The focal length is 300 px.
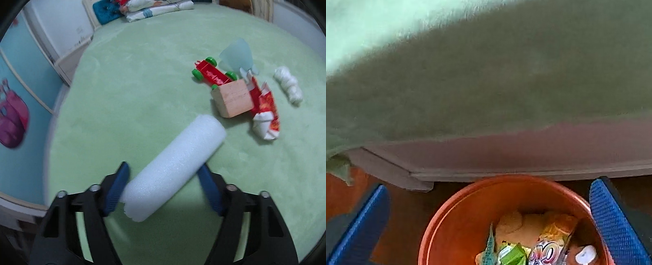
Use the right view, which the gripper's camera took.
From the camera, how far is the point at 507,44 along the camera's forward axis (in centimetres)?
17.9

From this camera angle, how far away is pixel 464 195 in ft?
1.195

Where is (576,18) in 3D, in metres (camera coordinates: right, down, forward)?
(0.049, -0.063, 0.152)

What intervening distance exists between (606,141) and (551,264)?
18.9cm

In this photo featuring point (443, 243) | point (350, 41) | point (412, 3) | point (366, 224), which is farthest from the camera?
point (443, 243)

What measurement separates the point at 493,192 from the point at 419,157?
0.546 feet

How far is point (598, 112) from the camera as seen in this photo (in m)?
0.247

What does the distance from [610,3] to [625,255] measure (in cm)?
12.4

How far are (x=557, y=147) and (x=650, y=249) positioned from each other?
0.315 metres

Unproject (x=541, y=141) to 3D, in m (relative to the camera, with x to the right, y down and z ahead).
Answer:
(0.065, 0.012, 0.364)

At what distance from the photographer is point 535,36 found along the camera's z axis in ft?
0.558

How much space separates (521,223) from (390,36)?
36.5 centimetres

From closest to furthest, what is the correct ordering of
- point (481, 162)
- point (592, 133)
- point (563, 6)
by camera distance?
point (563, 6) → point (592, 133) → point (481, 162)

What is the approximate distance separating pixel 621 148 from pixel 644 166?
4.12 inches

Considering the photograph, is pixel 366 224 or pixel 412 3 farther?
pixel 412 3

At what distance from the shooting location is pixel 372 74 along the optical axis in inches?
8.66

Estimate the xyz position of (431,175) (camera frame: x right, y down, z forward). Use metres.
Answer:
(-0.114, 0.086, 0.579)

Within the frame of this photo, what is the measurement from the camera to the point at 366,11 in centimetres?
21.0

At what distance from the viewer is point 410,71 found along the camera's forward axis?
21.5cm

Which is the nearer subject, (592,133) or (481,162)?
(592,133)

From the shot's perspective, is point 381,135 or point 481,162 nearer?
point 381,135

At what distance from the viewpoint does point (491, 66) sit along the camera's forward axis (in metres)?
0.202

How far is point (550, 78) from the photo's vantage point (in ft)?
0.685
